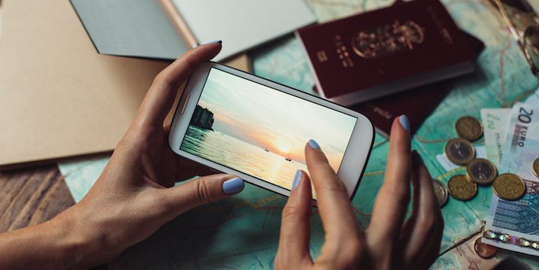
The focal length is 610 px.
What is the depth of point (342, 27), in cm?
46.3
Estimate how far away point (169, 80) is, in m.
0.383
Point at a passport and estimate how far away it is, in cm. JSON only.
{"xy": [410, 100], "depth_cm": 44.5}
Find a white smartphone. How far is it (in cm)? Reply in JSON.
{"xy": [264, 129], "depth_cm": 38.6}
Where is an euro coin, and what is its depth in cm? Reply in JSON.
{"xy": [509, 186], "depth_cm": 41.6}
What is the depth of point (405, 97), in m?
0.446
